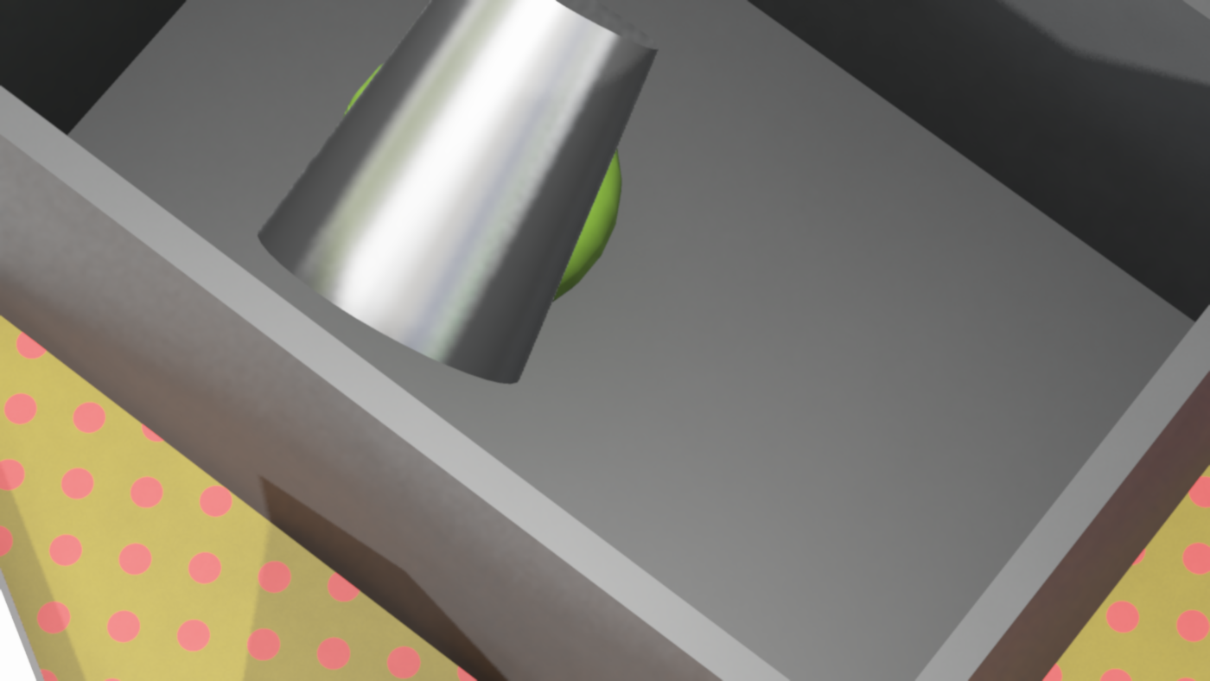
Input: In terms of distance from the camera, does point (1110, 434) exceed point (578, 516)?
Output: Nope.
Input: In terms of distance from the camera, does point (3, 127) exceed point (1034, 240)?
Output: Nope.
Input: 23in — is the cup at pixel (466, 176) closer than that to the camera?
Output: Nope.
Input: What is the direct line distance between point (841, 372) and the cup at pixel (466, 176)?
Output: 6.4in.
Input: Looking at this photo, what's the depth of point (841, 372)?
Output: 45.6in.
Input: What's the depth of point (948, 488) in this frame?
Output: 45.2in.
Input: how far away is point (519, 666) from the camera in this shot
Output: 42.7in.
